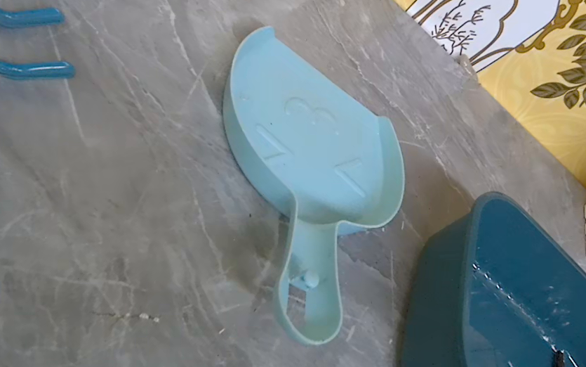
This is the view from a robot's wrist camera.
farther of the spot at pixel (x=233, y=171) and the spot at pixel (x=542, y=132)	The spot at pixel (x=542, y=132)
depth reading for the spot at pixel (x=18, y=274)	209mm
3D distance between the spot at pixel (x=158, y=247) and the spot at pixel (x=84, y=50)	107mm
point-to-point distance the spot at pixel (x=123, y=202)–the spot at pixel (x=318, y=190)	126mm
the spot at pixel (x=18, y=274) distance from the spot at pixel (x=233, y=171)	116mm
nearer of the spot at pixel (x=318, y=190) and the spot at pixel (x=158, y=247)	The spot at pixel (x=158, y=247)
